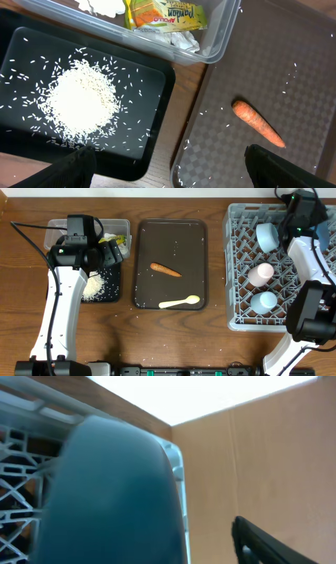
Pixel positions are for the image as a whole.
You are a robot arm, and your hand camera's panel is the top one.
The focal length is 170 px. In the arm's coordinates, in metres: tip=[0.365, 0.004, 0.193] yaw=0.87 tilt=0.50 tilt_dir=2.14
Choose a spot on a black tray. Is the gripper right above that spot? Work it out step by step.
Black tray: pixel (157, 78)
Going straight down, the gripper lands at: (150, 116)
Gap right in the picture ≈ 0.010 m
Gap up in the picture ≈ 0.065 m
Picture right, in the arm's axes = (cos(yaw), sin(yaw)) = (cos(0.87), sin(0.87)) = (0.645, 0.764)
Picture up, in the arm's axes = (-sin(yaw), cos(yaw)) = (-0.764, 0.645)
Move = gap right × picture right + gap up × picture up = 0.010 × (0.645, 0.764) + 0.065 × (-0.764, 0.645) = (-0.043, 0.050) m
Goal = tip + move = (0.365, 0.004) + (-0.043, 0.050) = (0.322, 0.054) m
Distance to move = √((-0.043)² + 0.050²) = 0.066 m
Lined up (within 0.02 m)? 0.066 ≥ 0.02, so no
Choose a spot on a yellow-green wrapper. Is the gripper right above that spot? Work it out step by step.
Yellow-green wrapper: pixel (165, 12)
Going straight down, the gripper lands at: (150, 116)
Gap right in the picture ≈ 0.017 m
Gap up in the picture ≈ 0.156 m
Picture right, in the arm's axes = (cos(yaw), sin(yaw)) = (cos(0.87), sin(0.87)) = (0.645, 0.764)
Picture up, in the arm's axes = (-sin(yaw), cos(yaw)) = (-0.764, 0.645)
Move = gap right × picture right + gap up × picture up = 0.017 × (0.645, 0.764) + 0.156 × (-0.764, 0.645) = (-0.108, 0.114) m
Goal = tip + move = (0.365, 0.004) + (-0.108, 0.114) = (0.257, 0.118) m
Distance to move = √((-0.108)² + 0.114²) = 0.157 m
Lined up (within 0.02 m)? 0.157 ≥ 0.02, so no
